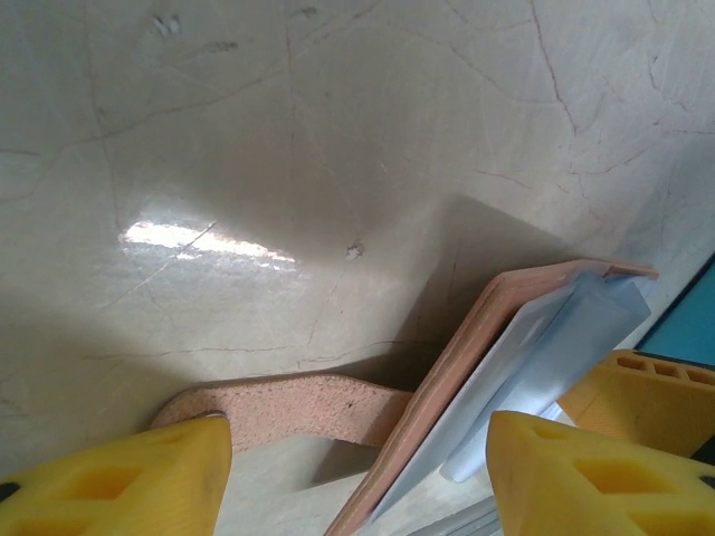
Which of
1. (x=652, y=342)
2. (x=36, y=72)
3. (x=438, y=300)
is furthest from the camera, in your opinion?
(x=652, y=342)

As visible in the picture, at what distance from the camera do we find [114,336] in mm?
70

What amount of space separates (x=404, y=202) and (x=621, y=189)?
0.295ft

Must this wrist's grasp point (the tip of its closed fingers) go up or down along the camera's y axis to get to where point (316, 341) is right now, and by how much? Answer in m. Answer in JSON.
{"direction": "up", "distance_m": 0.019}

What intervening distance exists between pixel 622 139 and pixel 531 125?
43 mm

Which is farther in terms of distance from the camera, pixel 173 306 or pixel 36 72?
pixel 173 306

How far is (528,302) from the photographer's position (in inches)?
4.52

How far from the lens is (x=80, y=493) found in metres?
0.067

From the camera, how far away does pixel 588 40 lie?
3.47 inches

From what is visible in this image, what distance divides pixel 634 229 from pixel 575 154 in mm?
72

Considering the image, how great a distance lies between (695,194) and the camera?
175 mm

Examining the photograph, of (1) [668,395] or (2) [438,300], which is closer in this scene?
(2) [438,300]

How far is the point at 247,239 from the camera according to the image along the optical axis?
0.239 ft

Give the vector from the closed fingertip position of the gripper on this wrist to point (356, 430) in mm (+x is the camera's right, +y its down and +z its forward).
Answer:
(1, 10, 31)

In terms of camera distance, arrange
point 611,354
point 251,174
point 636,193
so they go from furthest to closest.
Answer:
point 611,354 → point 636,193 → point 251,174

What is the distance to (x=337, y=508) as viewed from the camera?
16.9 centimetres

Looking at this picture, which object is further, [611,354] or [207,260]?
[611,354]

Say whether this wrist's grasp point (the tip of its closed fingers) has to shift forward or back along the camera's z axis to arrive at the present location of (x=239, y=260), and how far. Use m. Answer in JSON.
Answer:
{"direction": "back", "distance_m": 0.018}

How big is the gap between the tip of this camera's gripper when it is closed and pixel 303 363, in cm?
2.0

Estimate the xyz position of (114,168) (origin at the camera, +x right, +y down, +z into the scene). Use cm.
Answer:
(-3.0, -1.3, 5.5)

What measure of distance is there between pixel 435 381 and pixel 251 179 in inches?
2.73

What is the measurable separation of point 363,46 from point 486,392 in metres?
0.117

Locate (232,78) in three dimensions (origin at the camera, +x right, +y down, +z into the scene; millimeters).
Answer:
(-15, -25, 57)

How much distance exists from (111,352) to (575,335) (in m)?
0.142

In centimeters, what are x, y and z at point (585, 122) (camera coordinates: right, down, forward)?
(5.6, -3.5, 10.4)

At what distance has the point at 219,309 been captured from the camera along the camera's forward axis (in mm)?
78

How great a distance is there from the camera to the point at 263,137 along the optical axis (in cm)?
6.4
